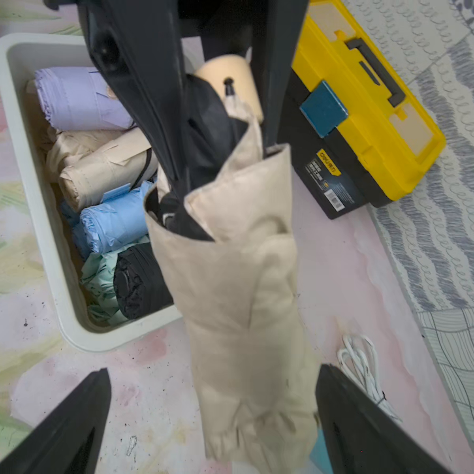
Query: How much lateral travel brings the tool tip in line with the storage box seen at (23, 53) in cm?
Result: left 18.8cm
Query: How far into the scene is the storage box seen at (23, 53), counting from the camera in cm?
Result: 26.2cm
Query: Looking through the gripper camera, what's the vertical distance between the gripper's aim line and the storage box seen at (23, 53) in cm?
Result: up 11.8cm
